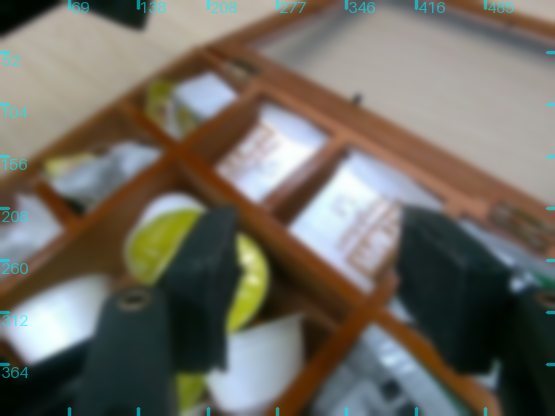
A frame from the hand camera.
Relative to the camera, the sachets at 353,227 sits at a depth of 17.0 centimetres.
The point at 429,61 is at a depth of 28.2 centimetres.
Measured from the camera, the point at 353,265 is 16.3 centimetres away.
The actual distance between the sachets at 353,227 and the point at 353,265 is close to 1.8 centimetres.
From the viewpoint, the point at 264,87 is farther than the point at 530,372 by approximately 15.3 centimetres.
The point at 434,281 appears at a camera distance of 7.9 centimetres.
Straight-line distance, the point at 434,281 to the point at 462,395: 6.8 centimetres.
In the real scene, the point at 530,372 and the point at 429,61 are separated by 27.0 centimetres, point to point.
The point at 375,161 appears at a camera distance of 17.7 centimetres.
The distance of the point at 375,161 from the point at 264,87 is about 8.1 centimetres.
